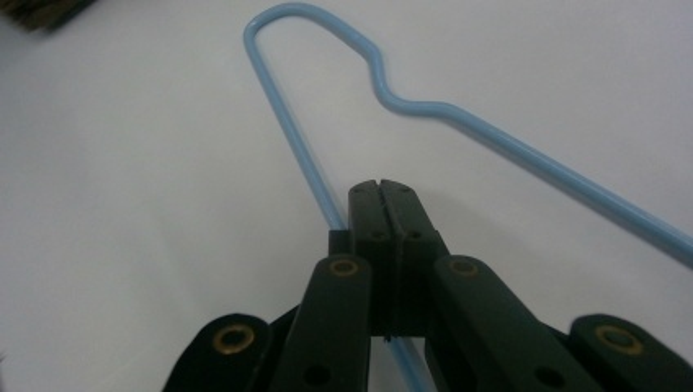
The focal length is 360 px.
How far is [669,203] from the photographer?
0.10 metres

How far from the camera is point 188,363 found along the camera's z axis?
5.1cm

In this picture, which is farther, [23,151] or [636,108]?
[23,151]

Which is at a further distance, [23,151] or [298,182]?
[23,151]

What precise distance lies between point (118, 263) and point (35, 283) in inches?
1.48

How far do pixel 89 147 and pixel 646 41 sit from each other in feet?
0.67

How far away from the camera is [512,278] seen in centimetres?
10.0

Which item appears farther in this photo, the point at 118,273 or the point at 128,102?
the point at 128,102

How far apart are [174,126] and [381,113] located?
3.25 inches

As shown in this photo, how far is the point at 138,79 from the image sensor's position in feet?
0.50

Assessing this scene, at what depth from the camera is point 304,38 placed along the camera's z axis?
13.7 centimetres

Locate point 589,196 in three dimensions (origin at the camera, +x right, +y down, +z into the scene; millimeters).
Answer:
(70, 0, 100)

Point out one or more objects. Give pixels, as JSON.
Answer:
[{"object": "blue wire", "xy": [286, 115]}]

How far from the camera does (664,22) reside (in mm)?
109

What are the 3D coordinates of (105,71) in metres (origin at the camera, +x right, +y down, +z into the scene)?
(-0.107, -0.056, 0.156)

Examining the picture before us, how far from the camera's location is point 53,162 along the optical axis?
15.0 cm

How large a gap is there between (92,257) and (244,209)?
64mm

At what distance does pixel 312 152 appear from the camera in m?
0.12
